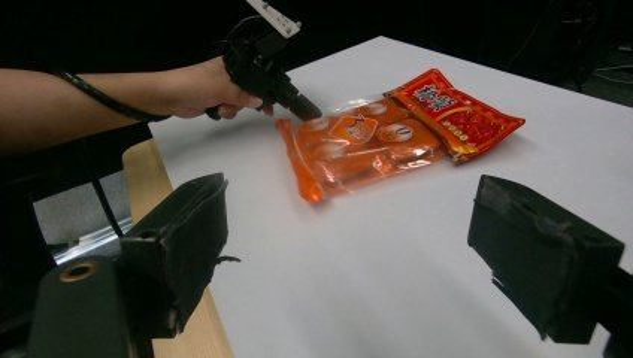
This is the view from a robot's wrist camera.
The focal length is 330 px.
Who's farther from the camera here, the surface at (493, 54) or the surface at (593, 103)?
The surface at (493, 54), it's more distant.
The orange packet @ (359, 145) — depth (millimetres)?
Its depth is about 383 mm.
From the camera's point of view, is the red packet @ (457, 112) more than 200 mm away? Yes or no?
Yes.
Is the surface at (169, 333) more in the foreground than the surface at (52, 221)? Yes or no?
Yes.
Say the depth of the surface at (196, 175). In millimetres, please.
Close to 416 mm.
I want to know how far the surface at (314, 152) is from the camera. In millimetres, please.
It's about 388 mm away.
